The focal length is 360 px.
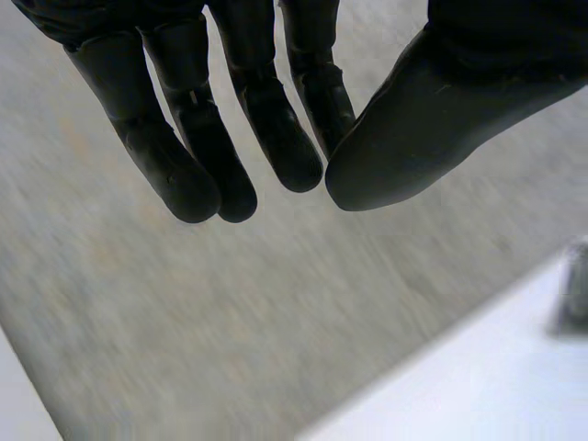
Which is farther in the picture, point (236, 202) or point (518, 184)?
point (518, 184)

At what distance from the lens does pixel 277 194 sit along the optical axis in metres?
0.615

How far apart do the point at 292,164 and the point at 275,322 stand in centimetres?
48.8

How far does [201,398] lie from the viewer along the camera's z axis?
56.7cm

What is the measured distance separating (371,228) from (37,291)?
54.5 cm

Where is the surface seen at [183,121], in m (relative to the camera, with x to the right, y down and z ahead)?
(-0.043, -0.039, 0.139)

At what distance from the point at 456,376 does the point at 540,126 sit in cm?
51.8

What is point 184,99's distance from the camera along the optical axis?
13.6 cm

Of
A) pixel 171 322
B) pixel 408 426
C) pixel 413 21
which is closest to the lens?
pixel 408 426

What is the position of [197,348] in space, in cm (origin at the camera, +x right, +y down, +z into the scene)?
(-15.4, 20.0, 57.3)

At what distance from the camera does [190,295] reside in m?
0.579

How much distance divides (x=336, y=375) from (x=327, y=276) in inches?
6.50

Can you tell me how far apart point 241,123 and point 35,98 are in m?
0.329

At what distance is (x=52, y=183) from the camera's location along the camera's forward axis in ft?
1.858

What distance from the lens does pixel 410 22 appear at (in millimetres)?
680

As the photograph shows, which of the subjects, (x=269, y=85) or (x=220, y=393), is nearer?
(x=269, y=85)

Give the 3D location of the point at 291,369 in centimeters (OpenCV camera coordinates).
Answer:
(-0.5, 24.0, 59.0)

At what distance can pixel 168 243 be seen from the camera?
58.2 centimetres

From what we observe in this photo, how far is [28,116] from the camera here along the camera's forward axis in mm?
570

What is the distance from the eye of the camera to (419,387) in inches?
20.76

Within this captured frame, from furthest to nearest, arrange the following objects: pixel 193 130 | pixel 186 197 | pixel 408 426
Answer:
pixel 408 426, pixel 193 130, pixel 186 197

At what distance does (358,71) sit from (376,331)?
0.465 metres

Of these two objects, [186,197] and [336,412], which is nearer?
[186,197]
